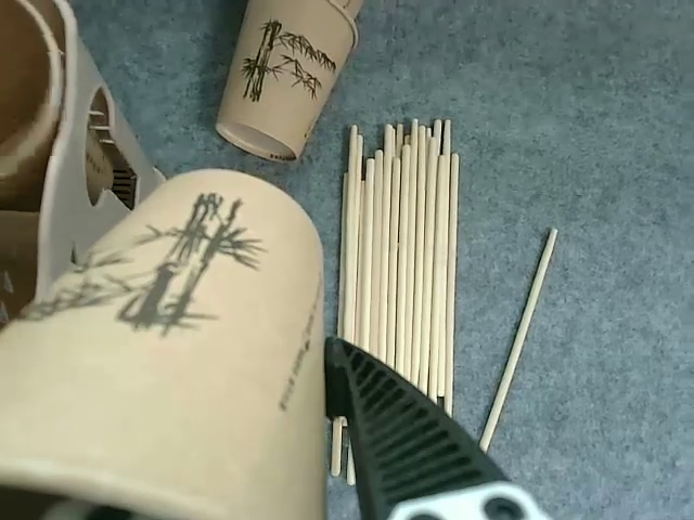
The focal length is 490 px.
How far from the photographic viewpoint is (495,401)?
0.32m

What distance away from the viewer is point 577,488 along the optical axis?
1.034 feet

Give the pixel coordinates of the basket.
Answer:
(81, 161)

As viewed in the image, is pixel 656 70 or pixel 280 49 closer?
pixel 280 49

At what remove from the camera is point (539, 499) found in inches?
12.22

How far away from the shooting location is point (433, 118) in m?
0.36

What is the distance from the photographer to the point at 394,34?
0.37 metres

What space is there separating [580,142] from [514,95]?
61 mm

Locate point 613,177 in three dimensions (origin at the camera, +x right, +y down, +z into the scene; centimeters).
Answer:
(18.9, -6.3, 36.9)

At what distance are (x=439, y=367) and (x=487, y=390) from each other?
0.116 feet

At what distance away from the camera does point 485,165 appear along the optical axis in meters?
0.35

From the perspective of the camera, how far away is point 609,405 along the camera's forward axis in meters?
0.33

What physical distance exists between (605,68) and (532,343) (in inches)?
9.01

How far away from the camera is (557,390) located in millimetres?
327

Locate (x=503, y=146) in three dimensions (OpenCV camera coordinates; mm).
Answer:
(105, -84, 360)

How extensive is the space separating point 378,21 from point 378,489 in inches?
14.13
